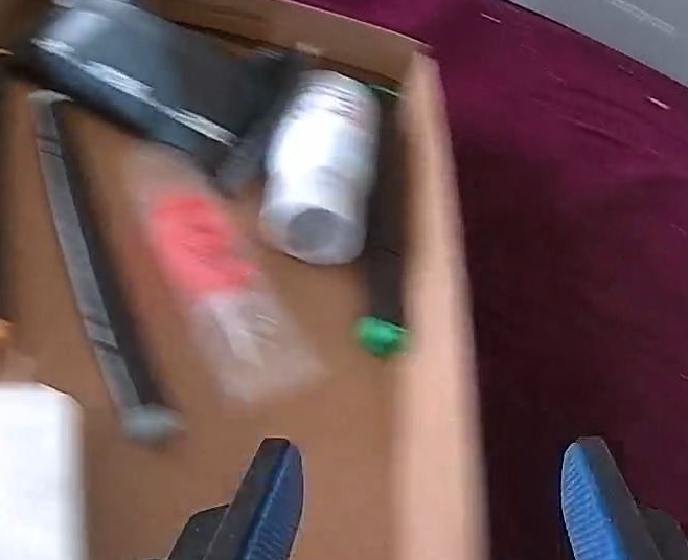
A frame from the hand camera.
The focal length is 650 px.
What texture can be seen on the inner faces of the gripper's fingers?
They have fine ridges on their blue surfaces.
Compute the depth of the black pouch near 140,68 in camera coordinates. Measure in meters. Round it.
0.23 m.
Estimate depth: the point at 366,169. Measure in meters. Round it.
0.23 m.
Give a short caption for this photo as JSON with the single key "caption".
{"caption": "A gripper above an open box of assorted items on purple cloth"}
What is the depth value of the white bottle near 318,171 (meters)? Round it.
0.22 m.
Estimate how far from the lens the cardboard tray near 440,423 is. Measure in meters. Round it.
0.17 m.
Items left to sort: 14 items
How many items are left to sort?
14 items
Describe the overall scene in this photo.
A gripper hovers over an open brown box holding several blurry items, such as a white cylindrical container, a clear and red packet and some dark objects. The box rests on a dark purple cloth, and the picture is smeared by motion.
